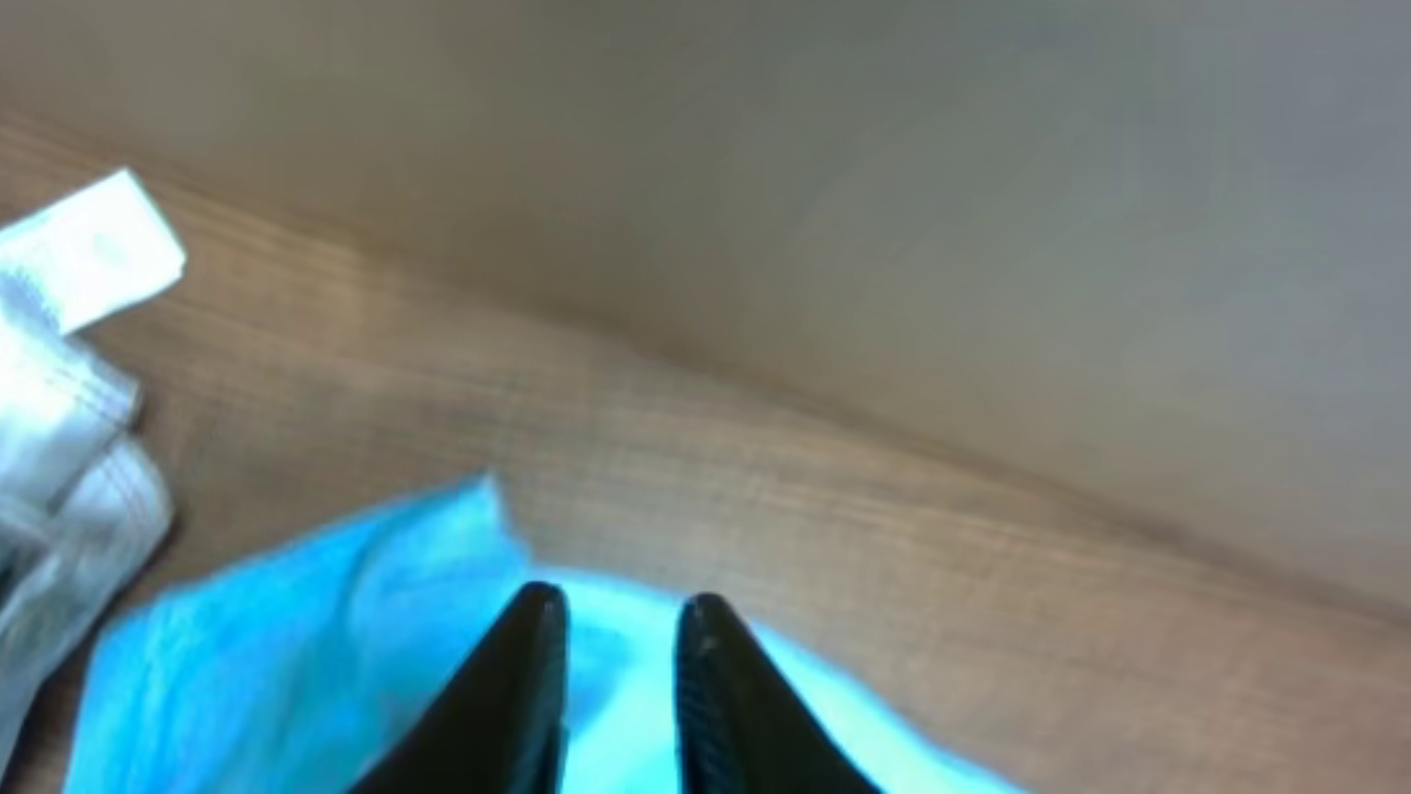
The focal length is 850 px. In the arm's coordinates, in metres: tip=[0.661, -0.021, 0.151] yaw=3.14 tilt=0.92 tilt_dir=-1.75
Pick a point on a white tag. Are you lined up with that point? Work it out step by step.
White tag: at (84, 250)
Going straight down, the gripper lands at: (498, 688)
Offset right in the image ≈ -0.131 m
Offset up in the image ≈ 0.117 m
Image right, in the arm's axes = (cos(yaw), sin(yaw)) = (cos(3.14), sin(3.14)) = (-1.000, 0.002)
Image up, in the arm's axes = (-sin(yaw), cos(yaw)) = (-0.002, -1.000)
Move = offset right × image right + offset up × image up = -0.131 × (-1.000, 0.002) + 0.117 × (-0.002, -1.000) = (0.131, -0.117) m
New position = tip + move = (0.661, -0.021) + (0.131, -0.117) = (0.792, -0.138) m
Distance to move = √(0.131² + (-0.117)²) = 0.176 m
Lined up (within 0.02 m)? 0.176 ≥ 0.02, so no
